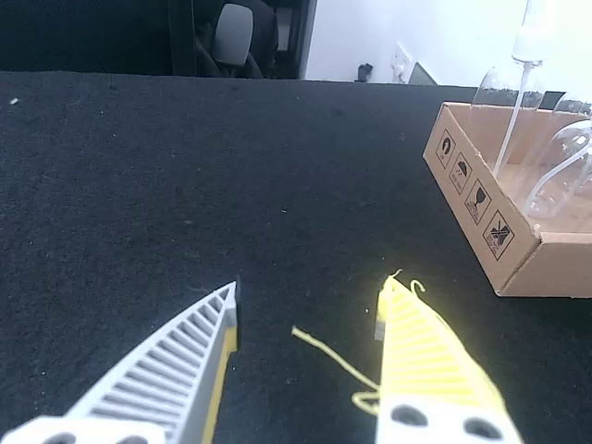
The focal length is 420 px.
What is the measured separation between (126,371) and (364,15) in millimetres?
1873

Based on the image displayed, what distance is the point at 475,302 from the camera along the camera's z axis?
276 mm

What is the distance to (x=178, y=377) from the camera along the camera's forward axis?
3.37 inches

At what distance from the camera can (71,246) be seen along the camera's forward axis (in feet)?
0.898

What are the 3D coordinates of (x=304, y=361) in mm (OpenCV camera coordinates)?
(10, 80, 232)

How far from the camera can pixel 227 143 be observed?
1.240 ft

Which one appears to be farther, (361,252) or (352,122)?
(352,122)

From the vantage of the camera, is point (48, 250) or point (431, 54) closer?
point (48, 250)

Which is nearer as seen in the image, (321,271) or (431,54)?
(321,271)

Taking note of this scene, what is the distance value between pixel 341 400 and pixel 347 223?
0.133 meters

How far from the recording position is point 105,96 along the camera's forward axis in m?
0.415

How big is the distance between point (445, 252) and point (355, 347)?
11.0 centimetres

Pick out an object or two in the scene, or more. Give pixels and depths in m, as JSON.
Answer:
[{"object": "box", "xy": [486, 217], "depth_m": 0.289}]

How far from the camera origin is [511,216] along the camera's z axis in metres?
0.262

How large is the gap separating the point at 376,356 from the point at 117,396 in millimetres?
189

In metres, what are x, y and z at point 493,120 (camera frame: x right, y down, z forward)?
(0.174, -0.081, 0.353)

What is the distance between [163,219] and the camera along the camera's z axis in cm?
29.9

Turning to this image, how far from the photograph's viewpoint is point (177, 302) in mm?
251
